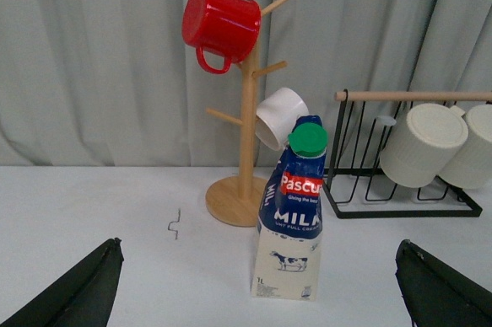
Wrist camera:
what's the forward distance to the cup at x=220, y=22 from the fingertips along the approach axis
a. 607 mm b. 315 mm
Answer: b
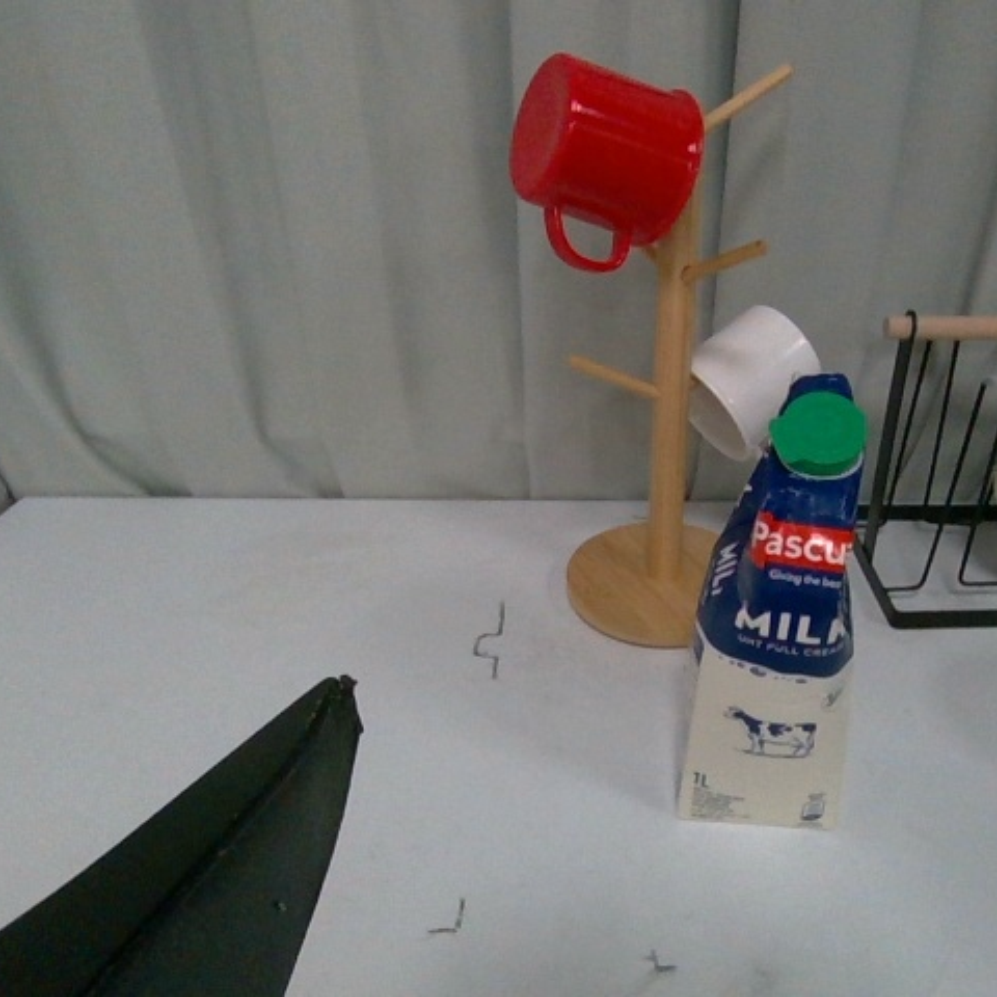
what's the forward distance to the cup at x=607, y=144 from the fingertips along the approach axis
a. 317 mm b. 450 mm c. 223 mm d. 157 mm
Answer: a
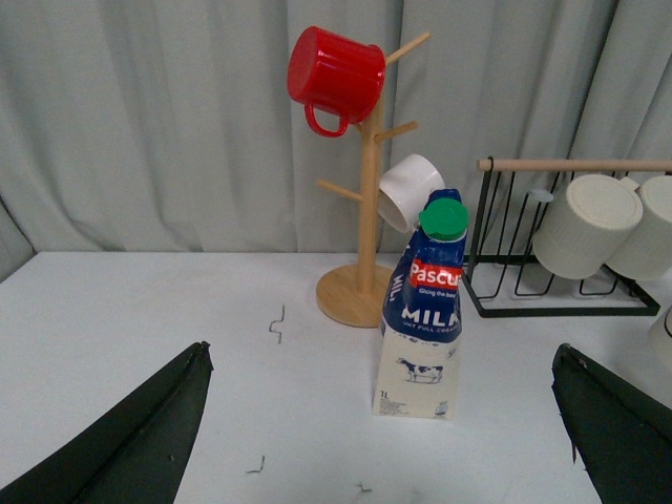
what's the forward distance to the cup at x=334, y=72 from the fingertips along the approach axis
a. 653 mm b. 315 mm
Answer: b
